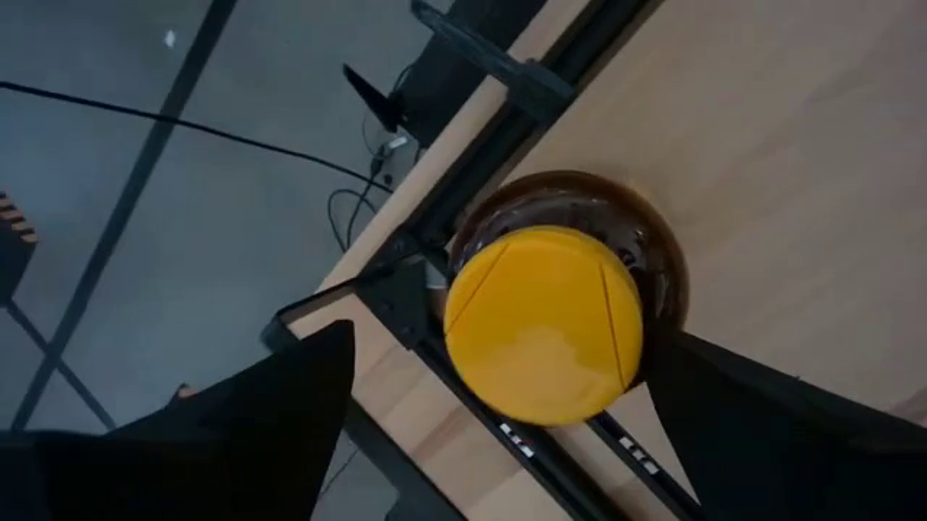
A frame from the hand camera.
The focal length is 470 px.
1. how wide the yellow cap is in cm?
4.4
